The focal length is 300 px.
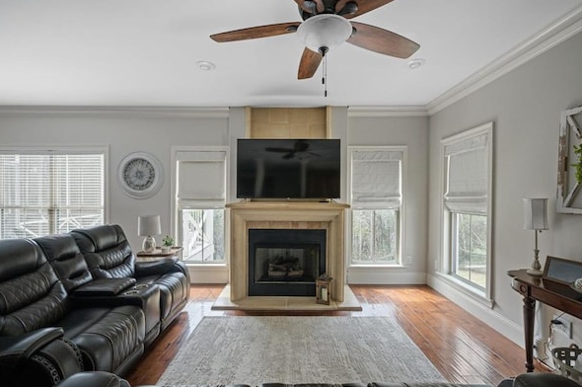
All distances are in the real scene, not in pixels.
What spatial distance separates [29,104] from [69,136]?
0.71 metres

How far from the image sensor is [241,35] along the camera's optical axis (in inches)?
79.9

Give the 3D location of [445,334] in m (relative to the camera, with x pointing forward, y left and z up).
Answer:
(3.12, -1.62, -1.47)

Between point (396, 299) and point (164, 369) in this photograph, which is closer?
point (164, 369)

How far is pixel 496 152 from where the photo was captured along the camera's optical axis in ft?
10.7

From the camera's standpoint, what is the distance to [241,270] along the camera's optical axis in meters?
4.05

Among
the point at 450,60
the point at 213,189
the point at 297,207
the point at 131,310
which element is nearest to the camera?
the point at 131,310

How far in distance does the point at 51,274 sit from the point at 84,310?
1.25 feet

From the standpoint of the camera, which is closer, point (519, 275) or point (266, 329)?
point (519, 275)

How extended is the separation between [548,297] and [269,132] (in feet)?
12.3

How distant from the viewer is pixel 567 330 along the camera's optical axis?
92.9 inches

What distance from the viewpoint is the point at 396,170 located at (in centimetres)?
482

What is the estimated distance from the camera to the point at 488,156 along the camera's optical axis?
3361mm

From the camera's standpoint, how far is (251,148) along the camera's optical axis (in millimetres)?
4279

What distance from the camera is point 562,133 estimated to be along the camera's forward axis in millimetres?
2441

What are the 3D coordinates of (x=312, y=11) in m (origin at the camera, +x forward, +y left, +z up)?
(1.79, -0.13, 1.09)

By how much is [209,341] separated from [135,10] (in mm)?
2934

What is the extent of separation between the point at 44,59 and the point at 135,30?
1360 millimetres

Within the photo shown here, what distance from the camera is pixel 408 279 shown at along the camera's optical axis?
4.78 metres

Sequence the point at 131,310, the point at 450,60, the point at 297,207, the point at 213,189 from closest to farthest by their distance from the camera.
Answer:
the point at 131,310 < the point at 450,60 < the point at 297,207 < the point at 213,189

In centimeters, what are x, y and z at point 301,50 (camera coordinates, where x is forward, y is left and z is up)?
(293, -10, 140)

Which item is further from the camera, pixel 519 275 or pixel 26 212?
pixel 26 212

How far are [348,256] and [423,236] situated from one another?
1.25 metres
